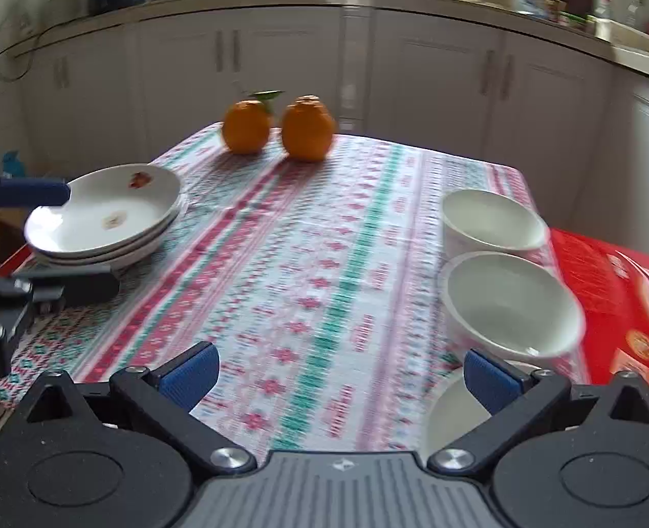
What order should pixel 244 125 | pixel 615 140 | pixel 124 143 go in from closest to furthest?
pixel 244 125 < pixel 615 140 < pixel 124 143

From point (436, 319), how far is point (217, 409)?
18.5 cm

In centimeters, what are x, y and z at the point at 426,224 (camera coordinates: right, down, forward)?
(11.5, -4.4, 41.8)

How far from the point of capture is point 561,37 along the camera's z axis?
2.557 ft

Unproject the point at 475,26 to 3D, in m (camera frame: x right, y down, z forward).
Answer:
(0.423, -0.675, 0.870)

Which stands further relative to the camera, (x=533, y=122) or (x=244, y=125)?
(x=533, y=122)

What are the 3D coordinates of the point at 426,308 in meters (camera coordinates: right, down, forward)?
(0.085, 0.037, 0.312)

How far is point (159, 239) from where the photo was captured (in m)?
0.33

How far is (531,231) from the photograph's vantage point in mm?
337

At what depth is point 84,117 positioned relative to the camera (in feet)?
4.36

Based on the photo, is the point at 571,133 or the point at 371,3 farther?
the point at 571,133

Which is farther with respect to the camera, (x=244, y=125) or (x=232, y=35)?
(x=232, y=35)

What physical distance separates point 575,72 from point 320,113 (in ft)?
2.97

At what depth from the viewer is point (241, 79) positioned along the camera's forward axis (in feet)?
3.72

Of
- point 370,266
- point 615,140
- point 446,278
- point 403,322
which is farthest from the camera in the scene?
point 615,140

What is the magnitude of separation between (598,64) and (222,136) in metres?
1.08

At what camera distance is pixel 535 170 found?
107.9 centimetres

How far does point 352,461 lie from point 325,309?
0.25 m

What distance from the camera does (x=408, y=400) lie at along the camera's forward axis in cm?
24.0

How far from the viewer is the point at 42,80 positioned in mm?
1246

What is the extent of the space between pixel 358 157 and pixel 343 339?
356 mm

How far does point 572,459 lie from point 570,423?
0.03m

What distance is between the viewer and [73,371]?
23.8 centimetres
